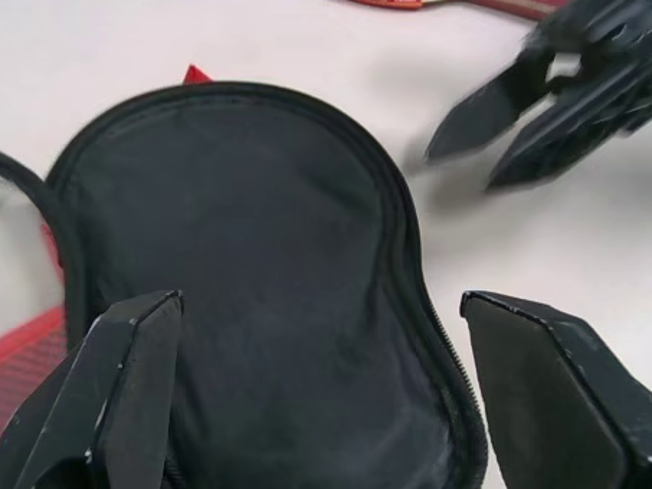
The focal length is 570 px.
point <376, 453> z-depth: 7.7 in
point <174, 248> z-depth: 9.4 in
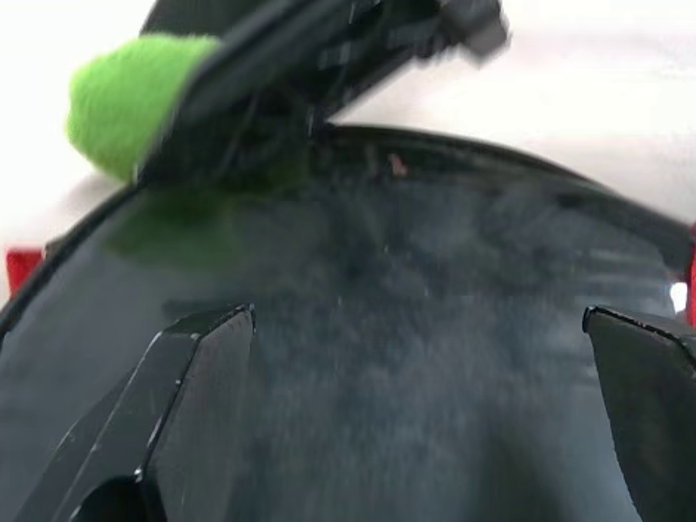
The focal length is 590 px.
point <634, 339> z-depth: 3.4 in
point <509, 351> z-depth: 5.4 in
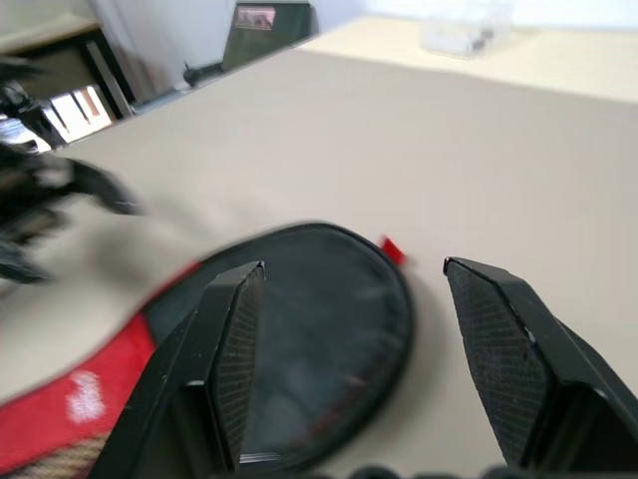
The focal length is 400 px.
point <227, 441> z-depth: 2.6 in
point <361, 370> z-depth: 8.1 in
